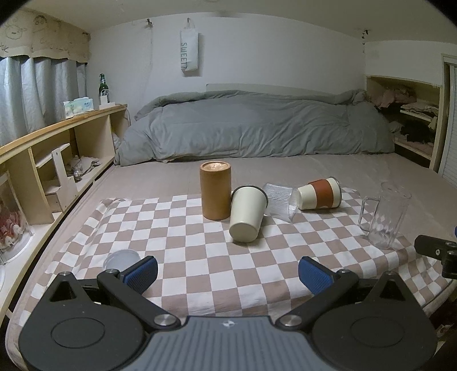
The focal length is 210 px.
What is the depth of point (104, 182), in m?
0.82
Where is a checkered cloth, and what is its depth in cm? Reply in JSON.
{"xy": [210, 274], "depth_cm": 34.3}
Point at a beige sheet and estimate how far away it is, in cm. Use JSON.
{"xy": [143, 183], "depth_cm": 82.1}
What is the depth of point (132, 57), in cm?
106.0
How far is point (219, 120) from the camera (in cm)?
110.1
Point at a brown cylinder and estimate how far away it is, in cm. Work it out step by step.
Pixel: (214, 173)
Opposite edges: (215, 161), (216, 220)
Apparent size = √((216 − 215)² + (220 − 161)²) = 59 px
True size ≈ 13.3 cm
Distance = focal length × true size ÷ apparent size = 210 × 13.3 ÷ 59 = 47.3 cm
